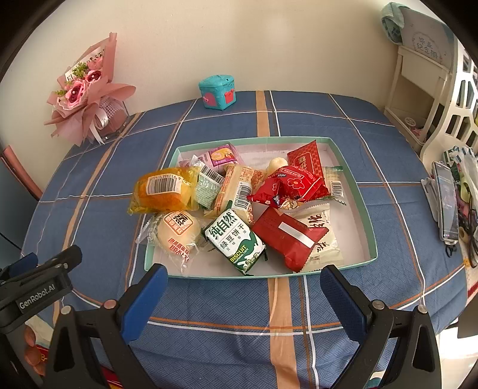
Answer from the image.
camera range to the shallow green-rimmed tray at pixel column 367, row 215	20.6 centimeters
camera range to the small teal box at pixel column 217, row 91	38.9 centimeters
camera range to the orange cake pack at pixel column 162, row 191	20.0 centimeters
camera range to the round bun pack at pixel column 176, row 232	20.2 centimeters
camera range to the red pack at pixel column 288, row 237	19.1 centimeters
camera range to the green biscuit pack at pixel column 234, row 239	19.5 centimeters
